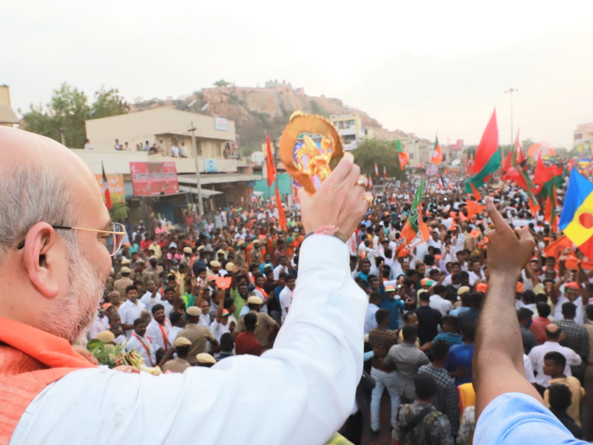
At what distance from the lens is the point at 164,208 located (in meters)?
28.2

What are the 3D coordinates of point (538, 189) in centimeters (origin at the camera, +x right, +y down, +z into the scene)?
(703, -96, 1543)

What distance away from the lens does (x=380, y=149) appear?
178 ft

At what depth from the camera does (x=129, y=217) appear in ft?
82.8

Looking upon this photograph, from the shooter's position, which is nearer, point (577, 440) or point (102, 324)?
point (577, 440)

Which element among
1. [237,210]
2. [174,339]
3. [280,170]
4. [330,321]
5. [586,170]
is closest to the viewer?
[330,321]

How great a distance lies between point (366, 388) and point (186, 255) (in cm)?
837

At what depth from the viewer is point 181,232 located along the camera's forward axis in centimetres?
2119

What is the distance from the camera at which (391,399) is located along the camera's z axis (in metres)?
5.88

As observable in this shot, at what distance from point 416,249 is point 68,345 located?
1188 cm

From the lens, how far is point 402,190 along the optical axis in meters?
32.0

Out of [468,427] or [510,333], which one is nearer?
[510,333]

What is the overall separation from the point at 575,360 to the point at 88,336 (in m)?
6.00

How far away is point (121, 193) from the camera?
17595 millimetres

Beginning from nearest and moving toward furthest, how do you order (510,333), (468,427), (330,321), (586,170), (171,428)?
(171,428)
(330,321)
(510,333)
(468,427)
(586,170)

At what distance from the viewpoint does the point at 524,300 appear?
7.50 metres

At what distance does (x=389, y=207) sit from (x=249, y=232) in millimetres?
7980

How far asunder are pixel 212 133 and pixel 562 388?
36917 millimetres

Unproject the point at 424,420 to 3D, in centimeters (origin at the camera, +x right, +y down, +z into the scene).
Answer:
(105, 164, 433)

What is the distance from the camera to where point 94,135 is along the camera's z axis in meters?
40.6

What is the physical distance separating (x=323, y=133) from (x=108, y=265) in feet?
3.89

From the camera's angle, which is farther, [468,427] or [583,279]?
[583,279]

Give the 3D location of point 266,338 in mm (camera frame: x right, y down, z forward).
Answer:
(-422, 1601, 7145)
